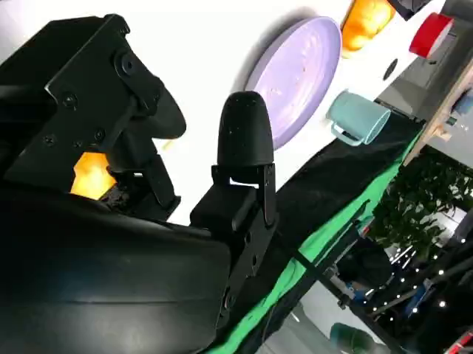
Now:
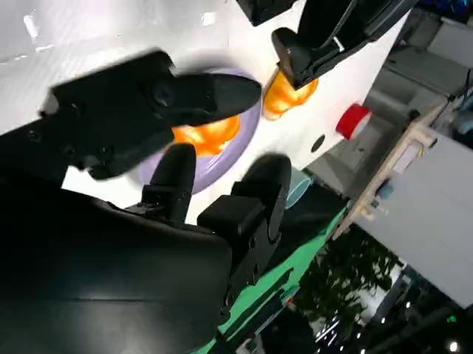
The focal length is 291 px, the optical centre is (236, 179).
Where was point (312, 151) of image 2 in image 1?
[384, 79]
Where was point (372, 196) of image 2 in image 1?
[448, 113]
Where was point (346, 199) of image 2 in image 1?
[422, 122]
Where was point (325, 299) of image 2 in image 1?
[398, 225]
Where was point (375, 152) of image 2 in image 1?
[451, 61]
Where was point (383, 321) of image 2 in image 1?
[463, 241]
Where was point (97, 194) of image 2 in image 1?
[211, 160]
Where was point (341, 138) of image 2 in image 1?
[415, 57]
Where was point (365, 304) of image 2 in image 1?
[443, 227]
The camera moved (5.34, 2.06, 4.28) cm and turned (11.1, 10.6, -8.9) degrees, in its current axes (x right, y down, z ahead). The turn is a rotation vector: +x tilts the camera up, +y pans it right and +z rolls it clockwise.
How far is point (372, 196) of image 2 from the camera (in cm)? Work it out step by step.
Match in image 1: (448, 113)
Lens distortion: small
With the camera's turn undone = (448, 113) rotated by (-11.1, -10.6, 8.9) degrees = (375, 200)
Parallax in y = 200 - 196 = 4 px, too small to triangulate
Depth by eye ≈ 214.5 cm
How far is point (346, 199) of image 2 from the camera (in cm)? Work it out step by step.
Match in image 1: (422, 122)
Lens distortion: small
With the camera's turn undone = (422, 122) rotated by (-11.1, -10.6, 8.9) degrees = (354, 204)
Parallax in x = 354 - 346 = 8 px, too small to triangulate
Depth by eye ≈ 115.6 cm
